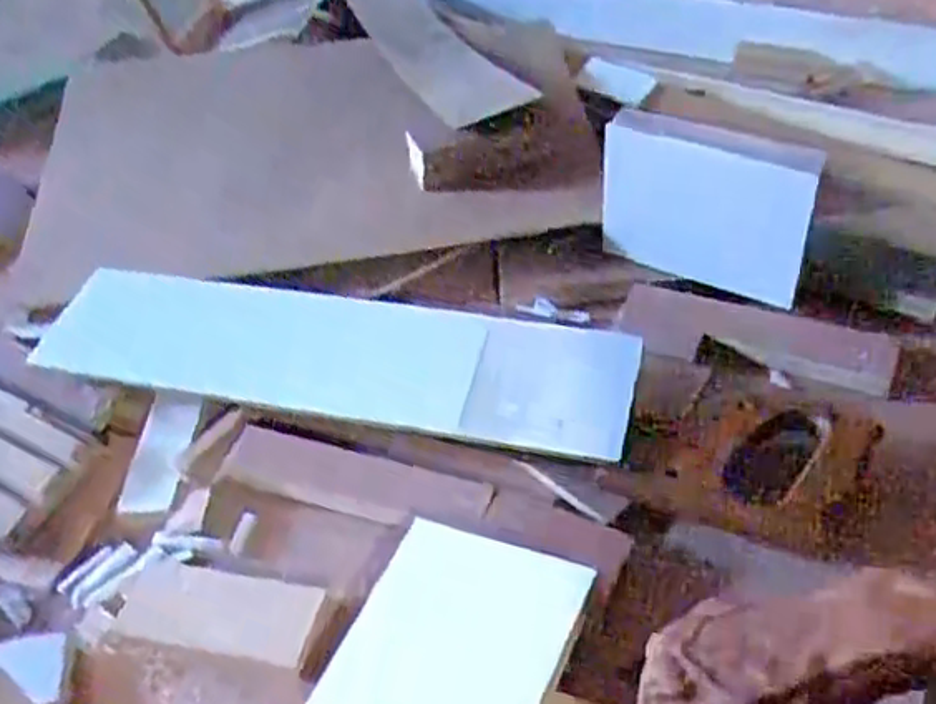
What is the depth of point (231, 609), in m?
0.56
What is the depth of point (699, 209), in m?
0.67
